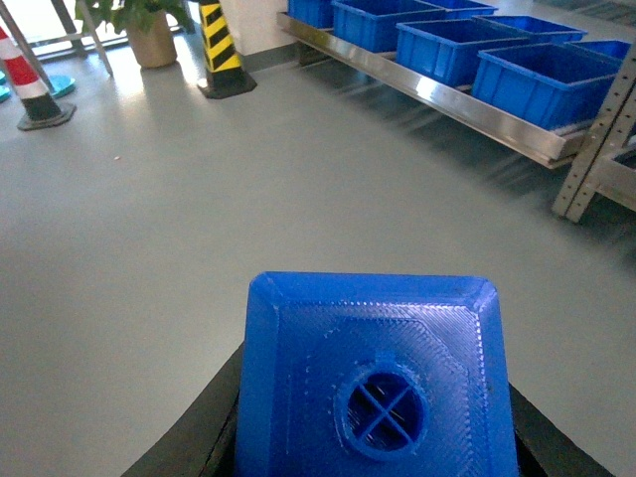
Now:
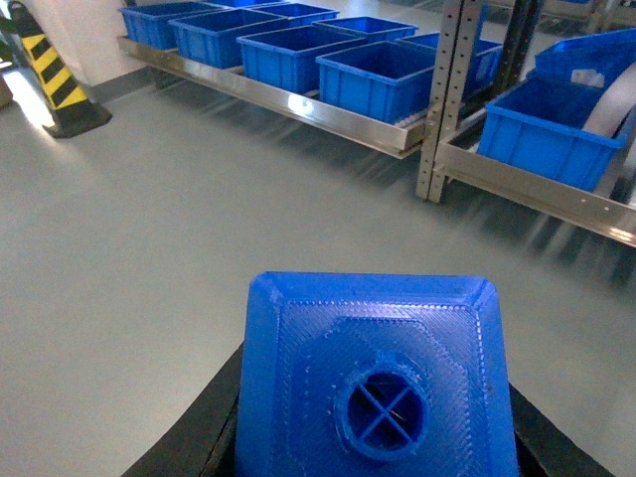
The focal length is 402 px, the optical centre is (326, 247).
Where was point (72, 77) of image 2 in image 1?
[232, 44]
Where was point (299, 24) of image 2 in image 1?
[456, 17]
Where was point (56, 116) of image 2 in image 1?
[211, 78]
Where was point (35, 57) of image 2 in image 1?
[208, 23]
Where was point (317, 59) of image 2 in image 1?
[480, 53]
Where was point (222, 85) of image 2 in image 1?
[369, 69]
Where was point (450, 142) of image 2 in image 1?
[615, 159]
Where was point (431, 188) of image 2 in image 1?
[572, 205]
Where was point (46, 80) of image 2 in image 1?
[211, 45]
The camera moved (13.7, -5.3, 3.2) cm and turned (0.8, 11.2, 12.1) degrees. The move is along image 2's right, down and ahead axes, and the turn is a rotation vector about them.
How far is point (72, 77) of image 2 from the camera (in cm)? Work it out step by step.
Same point in image 1: (232, 44)
Lens distortion: small
Without the rotation = (232, 44) rotated by (-0.8, -11.2, -12.1) degrees = (101, 70)
Parallax in x = 101 - 72 = 29 px
Pixels from centre = 101 - 326 = -225 px
Depth = (focal length · move right - pixels from centre · move ahead) / parallax = (402 · 13.7 - (-225) · 3.2) / 29 = (5507.4 - (-720)) / 29 = 6227.4 / 29 = 214.7 cm
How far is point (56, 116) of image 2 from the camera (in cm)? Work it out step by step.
Same point in image 1: (211, 78)
Lens distortion: small
Without the rotation = (211, 78) rotated by (-0.8, -11.2, -12.1) degrees = (85, 109)
Parallax in x = 85 - 56 = 29 px
Pixels from centre = 85 - 326 = -241 px
Depth = (focal length · move right - pixels from centre · move ahead) / parallax = (402 · 13.7 - (-241) · 3.2) / 29 = (5507.4 - (-771.2)) / 29 = 6278.6 / 29 = 216.5 cm
